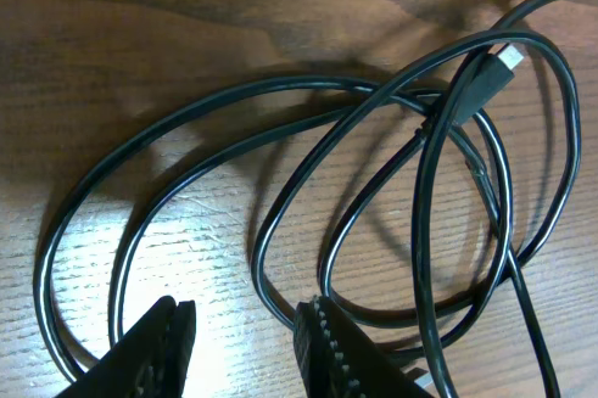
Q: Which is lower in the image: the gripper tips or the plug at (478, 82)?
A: The gripper tips.
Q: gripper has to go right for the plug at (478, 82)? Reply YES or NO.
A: YES.
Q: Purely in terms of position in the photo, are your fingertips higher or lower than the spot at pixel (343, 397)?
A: Higher.
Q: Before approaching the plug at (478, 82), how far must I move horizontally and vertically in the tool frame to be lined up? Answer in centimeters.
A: right 7.7, then up 4.4
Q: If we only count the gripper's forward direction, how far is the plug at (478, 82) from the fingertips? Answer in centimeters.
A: 5.9
